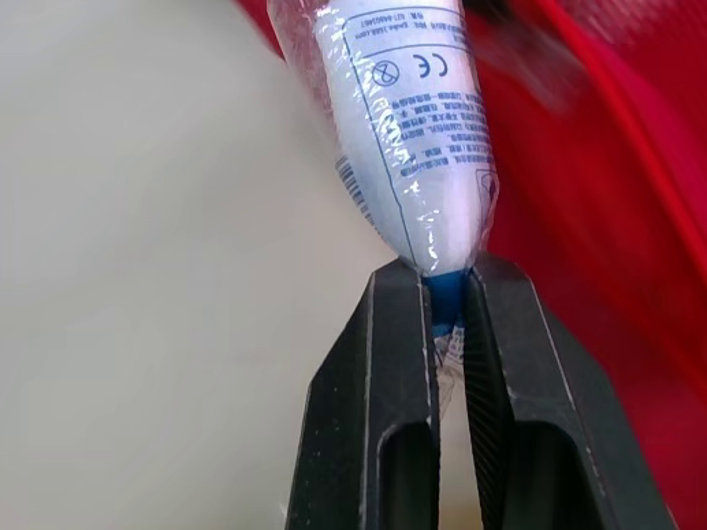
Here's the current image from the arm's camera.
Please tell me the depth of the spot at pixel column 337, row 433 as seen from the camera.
The depth of the spot at pixel column 337, row 433 is 0.060m.
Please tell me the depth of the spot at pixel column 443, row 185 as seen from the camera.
The depth of the spot at pixel column 443, row 185 is 0.089m.
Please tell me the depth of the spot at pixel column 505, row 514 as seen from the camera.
The depth of the spot at pixel column 505, row 514 is 0.064m.
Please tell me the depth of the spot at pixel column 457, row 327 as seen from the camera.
The depth of the spot at pixel column 457, row 327 is 0.091m.
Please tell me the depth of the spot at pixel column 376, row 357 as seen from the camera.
The depth of the spot at pixel column 376, row 357 is 0.067m.
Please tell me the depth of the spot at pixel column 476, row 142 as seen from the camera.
The depth of the spot at pixel column 476, row 142 is 0.095m.
